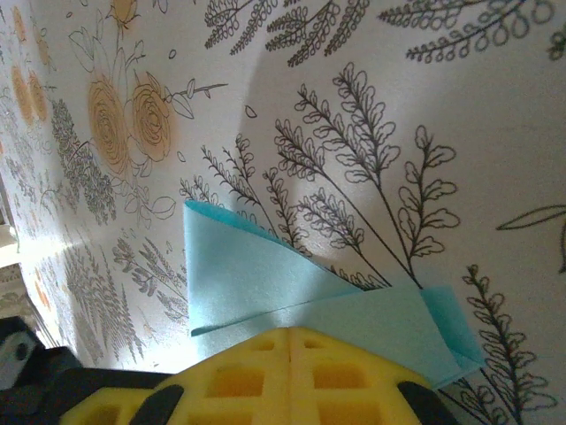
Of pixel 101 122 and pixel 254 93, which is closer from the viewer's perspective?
pixel 254 93

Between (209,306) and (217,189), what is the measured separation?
0.132ft

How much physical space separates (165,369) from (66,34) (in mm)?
166

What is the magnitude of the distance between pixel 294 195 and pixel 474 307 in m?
0.042

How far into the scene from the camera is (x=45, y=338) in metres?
0.562

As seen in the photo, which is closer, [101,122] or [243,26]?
[243,26]

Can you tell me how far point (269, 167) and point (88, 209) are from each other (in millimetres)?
159

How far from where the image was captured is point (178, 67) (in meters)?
0.098

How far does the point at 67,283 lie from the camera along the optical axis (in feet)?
0.999

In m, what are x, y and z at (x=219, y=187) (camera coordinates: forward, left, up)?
(0.099, 0.019, 0.007)

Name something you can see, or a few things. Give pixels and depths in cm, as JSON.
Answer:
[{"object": "paper", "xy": [248, 274], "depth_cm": 9.6}]

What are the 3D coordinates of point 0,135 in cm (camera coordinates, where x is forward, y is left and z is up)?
(34.4, 28.7, 7.7)

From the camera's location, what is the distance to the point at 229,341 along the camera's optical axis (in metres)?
0.112

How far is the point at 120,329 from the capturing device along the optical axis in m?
0.219

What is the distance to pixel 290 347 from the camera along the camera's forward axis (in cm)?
7.7

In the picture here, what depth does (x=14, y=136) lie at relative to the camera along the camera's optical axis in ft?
0.976

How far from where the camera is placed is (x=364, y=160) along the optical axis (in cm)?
6.4

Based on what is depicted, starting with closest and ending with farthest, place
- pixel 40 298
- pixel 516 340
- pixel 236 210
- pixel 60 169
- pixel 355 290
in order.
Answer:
pixel 516 340
pixel 355 290
pixel 236 210
pixel 60 169
pixel 40 298
